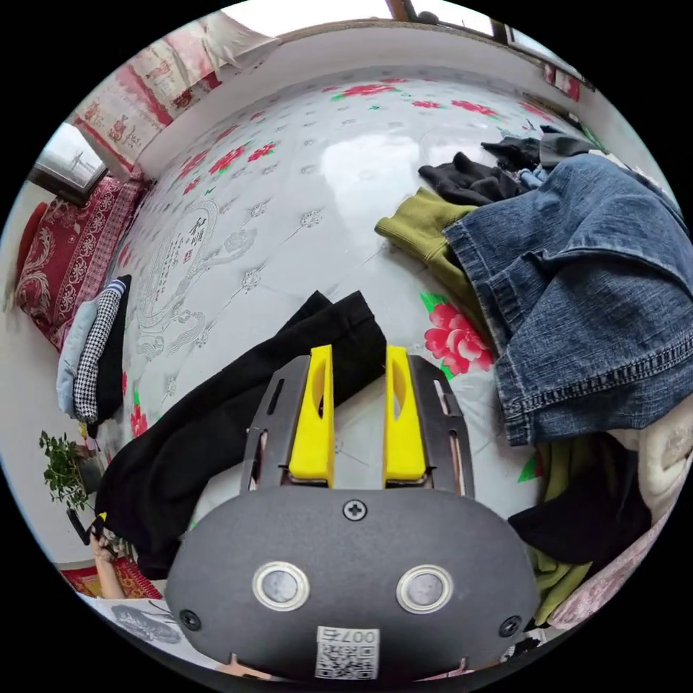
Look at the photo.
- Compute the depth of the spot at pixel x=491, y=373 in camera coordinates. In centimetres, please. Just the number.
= 16.6
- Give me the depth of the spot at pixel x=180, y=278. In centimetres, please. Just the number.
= 30.5
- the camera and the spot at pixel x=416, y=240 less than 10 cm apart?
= No
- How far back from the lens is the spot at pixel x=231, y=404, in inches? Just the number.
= 7.6
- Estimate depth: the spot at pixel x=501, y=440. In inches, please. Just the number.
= 6.0
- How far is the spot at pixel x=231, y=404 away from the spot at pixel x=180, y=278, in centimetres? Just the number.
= 30.8
